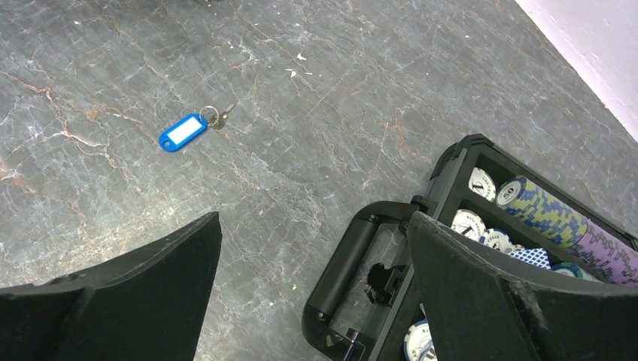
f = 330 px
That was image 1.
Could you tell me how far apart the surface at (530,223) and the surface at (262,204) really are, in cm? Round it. 24 cm
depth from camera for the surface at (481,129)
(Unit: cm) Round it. 38 cm
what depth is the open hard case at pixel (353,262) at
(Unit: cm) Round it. 28 cm
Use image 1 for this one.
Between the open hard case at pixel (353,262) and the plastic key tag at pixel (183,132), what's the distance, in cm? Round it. 20 cm
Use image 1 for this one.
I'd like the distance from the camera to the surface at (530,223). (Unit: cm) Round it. 28 cm
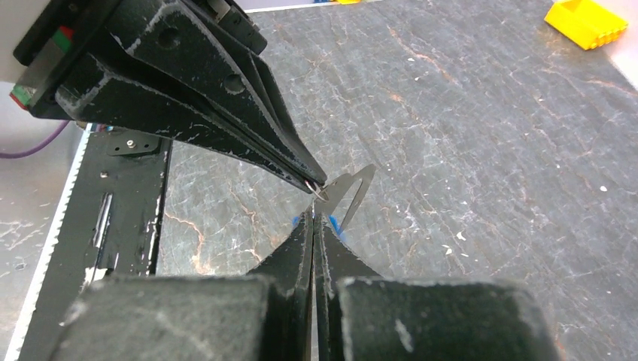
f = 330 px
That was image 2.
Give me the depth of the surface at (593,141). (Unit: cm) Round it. 44 cm
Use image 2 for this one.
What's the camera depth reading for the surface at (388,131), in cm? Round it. 46 cm
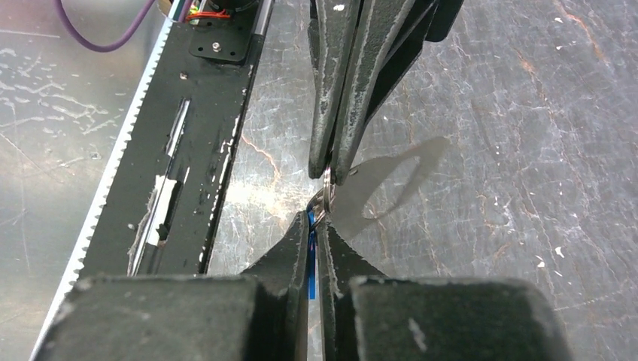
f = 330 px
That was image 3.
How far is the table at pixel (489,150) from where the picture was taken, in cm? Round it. 36 cm
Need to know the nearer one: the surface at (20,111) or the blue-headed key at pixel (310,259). The blue-headed key at pixel (310,259)
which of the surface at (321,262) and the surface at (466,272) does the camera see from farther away The surface at (466,272)
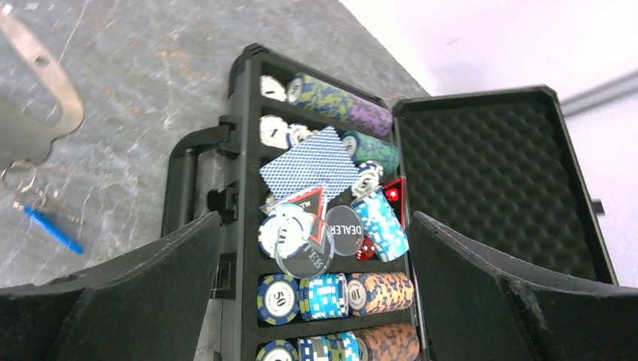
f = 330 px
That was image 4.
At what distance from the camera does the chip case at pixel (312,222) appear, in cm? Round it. 29 cm
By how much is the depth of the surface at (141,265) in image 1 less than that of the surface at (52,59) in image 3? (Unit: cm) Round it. 31 cm
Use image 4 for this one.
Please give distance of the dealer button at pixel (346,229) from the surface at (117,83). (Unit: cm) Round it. 25 cm
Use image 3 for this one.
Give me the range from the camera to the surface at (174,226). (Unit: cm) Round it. 33 cm
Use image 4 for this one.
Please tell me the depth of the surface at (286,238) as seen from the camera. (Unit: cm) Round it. 28 cm
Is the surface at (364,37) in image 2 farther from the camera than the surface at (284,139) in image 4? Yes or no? Yes
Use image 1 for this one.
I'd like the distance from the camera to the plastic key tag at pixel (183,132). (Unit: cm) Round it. 30 cm
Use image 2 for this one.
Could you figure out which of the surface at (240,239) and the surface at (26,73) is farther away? The surface at (240,239)
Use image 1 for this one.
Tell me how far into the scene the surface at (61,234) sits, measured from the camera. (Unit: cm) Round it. 26 cm
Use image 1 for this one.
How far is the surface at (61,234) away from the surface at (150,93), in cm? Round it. 15 cm
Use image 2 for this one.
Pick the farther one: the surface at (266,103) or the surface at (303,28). The surface at (303,28)
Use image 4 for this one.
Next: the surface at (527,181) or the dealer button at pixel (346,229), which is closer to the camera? The dealer button at pixel (346,229)
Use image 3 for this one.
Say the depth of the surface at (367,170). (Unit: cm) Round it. 35 cm
